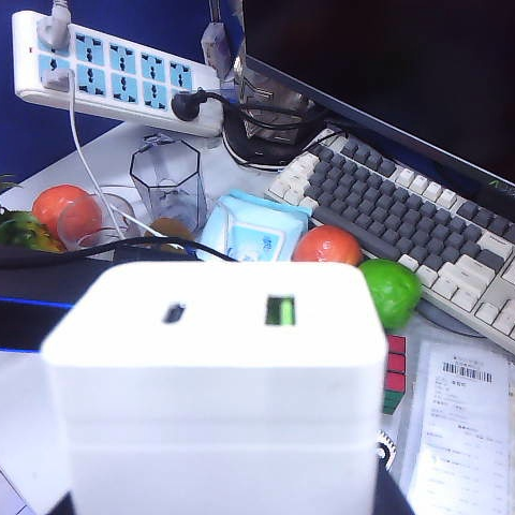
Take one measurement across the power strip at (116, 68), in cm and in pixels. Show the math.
Real size ≈ 10.3 cm
Opposite edges: (105, 116), (124, 40)
Size in the image = √((124 - 105)² + (116 - 40)²) = 78 px
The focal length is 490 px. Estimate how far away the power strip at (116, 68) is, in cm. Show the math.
Distance = focal length · real size / size in the image = 490 · 10.3 / 78 = 64.7 cm
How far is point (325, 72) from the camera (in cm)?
47.9
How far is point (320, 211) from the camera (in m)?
0.60
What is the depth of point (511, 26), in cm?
33.8
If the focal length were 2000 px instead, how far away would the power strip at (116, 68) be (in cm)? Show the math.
Distance = focal length · real size / size in the image = 2000 · 10.3 / 78 = 264.1 cm
